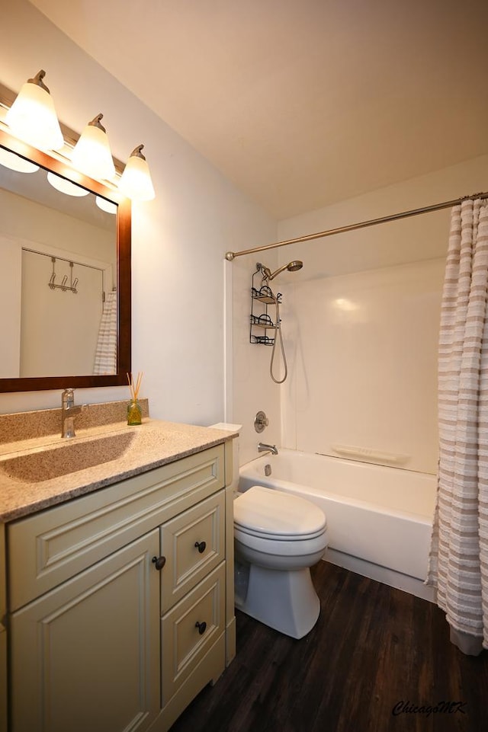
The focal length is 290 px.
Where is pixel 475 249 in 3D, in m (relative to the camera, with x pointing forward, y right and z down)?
(1.27, 1.02, -0.51)

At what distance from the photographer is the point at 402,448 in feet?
6.64

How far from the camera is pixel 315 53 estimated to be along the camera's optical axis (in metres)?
1.18

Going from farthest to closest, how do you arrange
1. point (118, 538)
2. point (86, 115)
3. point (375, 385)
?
point (375, 385)
point (86, 115)
point (118, 538)

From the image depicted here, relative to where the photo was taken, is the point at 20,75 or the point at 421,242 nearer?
the point at 20,75

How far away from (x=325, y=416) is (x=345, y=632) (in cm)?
136

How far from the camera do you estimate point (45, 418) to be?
1.02 meters

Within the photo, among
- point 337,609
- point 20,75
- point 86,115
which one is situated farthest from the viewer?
point 337,609

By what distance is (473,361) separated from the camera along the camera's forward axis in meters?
1.20

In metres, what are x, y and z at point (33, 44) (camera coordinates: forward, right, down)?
(1.01, -0.74, -1.13)

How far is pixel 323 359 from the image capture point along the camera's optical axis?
2387mm

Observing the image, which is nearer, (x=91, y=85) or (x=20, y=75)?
(x=20, y=75)

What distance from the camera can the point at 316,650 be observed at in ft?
3.88

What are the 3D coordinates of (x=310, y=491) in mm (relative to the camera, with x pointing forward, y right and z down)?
(1681, 390, 736)

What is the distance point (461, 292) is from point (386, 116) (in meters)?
1.00

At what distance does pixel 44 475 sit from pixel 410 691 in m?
1.48

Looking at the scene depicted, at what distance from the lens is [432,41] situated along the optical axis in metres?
1.13

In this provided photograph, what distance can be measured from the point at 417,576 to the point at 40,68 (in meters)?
2.68

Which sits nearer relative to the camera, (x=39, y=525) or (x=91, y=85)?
(x=39, y=525)

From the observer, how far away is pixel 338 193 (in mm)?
2148

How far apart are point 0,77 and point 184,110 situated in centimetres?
78

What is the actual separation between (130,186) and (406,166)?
173 cm

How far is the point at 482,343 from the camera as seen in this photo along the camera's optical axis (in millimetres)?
1210
